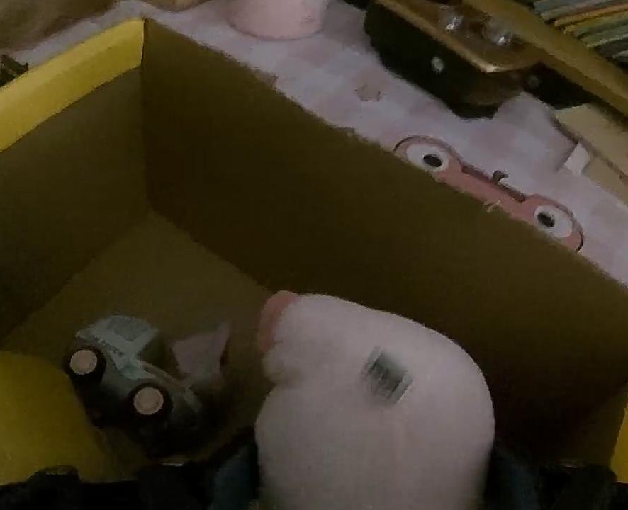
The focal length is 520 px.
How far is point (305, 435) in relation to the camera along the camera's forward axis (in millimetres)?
104

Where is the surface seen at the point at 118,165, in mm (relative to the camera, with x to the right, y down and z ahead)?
(-94, -44, 241)

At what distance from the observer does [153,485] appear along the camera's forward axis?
8.4 cm

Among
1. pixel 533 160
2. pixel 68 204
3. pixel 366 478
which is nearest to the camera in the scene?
pixel 366 478

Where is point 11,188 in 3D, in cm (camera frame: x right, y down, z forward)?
(-12.0, -2.9, 18.6)

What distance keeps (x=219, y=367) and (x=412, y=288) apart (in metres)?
0.079

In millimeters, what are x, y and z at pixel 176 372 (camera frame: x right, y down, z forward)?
(-53, 43, 193)

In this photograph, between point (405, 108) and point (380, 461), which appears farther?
point (405, 108)

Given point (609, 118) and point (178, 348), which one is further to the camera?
point (609, 118)

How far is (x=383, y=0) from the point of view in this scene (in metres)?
0.397

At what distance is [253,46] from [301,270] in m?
0.256

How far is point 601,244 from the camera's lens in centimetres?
33.1

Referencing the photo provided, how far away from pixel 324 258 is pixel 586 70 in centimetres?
36.9

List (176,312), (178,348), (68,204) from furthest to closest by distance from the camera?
(176,312) → (68,204) → (178,348)

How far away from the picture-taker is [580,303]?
0.507ft

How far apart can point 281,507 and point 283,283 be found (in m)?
0.151

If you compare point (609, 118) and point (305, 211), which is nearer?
point (305, 211)

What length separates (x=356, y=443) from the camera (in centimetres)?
10.1

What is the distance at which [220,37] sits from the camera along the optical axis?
0.416 metres

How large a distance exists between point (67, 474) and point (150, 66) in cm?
17.5

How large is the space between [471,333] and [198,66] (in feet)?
0.480

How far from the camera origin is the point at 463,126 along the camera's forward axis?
38.6 centimetres

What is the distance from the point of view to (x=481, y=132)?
38.6 cm
